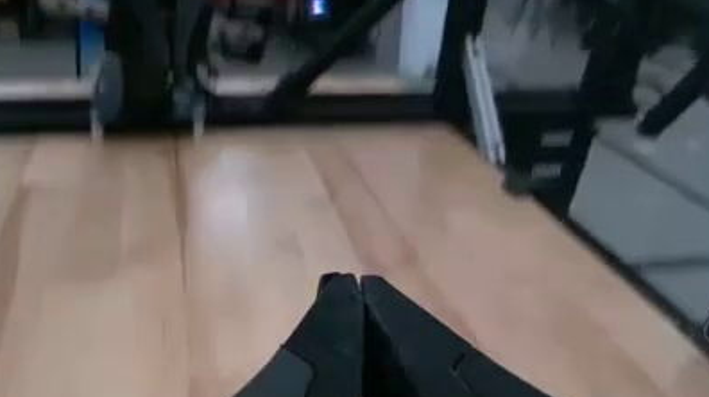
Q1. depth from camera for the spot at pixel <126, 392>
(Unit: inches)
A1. 12in.

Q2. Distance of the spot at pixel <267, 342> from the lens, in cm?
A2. 36cm.

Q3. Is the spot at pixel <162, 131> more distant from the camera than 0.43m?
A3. Yes.

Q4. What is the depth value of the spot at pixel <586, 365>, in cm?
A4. 38cm.

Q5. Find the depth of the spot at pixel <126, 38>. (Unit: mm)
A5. 420mm.

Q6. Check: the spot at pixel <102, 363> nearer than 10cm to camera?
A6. No.

